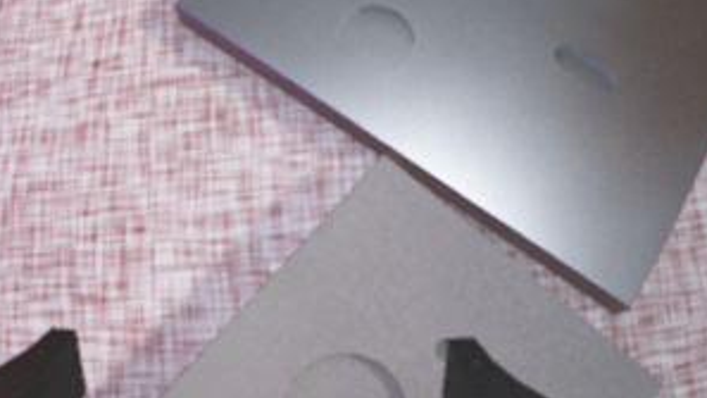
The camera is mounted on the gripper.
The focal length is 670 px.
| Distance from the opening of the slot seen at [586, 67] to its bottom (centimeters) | 0.7 centimetres |
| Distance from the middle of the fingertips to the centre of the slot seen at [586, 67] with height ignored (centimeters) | 14.5 centimetres |
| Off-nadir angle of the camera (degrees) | 16 deg |
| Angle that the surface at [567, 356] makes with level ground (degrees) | 0 deg |
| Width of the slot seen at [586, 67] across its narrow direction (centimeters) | 1.2 centimetres |
